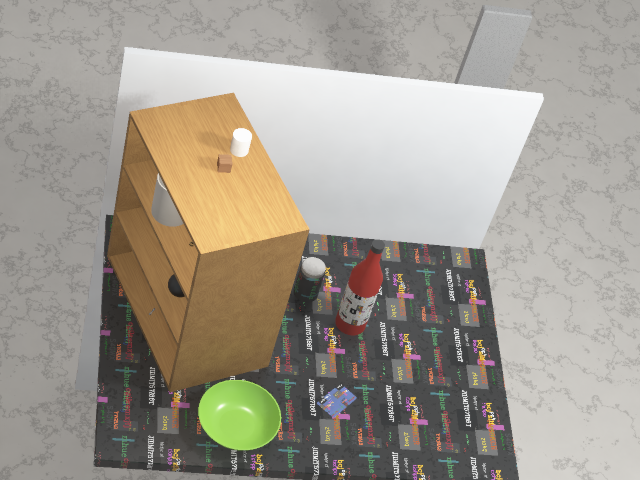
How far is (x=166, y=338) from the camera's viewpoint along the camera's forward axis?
3.70 meters

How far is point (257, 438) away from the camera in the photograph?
3.58 m

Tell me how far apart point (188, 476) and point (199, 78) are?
4.352 ft

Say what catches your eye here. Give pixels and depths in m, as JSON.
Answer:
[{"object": "jar", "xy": [309, 279], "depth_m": 3.797}, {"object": "cube", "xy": [224, 163], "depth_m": 3.382}]

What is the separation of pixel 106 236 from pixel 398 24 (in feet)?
7.62

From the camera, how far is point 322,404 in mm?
3681

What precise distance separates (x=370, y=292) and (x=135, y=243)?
557mm

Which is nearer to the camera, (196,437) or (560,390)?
(196,437)

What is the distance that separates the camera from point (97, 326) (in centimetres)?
436.0

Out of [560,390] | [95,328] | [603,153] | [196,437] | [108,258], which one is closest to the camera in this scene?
[196,437]

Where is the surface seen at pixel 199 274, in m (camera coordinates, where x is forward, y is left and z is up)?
(3.299, 0.251, -0.072)

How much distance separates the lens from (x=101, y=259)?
413.9 cm

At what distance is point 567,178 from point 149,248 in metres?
2.29

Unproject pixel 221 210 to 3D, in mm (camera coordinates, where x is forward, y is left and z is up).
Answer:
(3331, 207, 62)

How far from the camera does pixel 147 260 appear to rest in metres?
3.63

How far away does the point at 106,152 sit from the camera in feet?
17.06

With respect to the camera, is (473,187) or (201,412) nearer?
(201,412)

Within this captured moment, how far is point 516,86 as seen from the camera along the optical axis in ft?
19.07
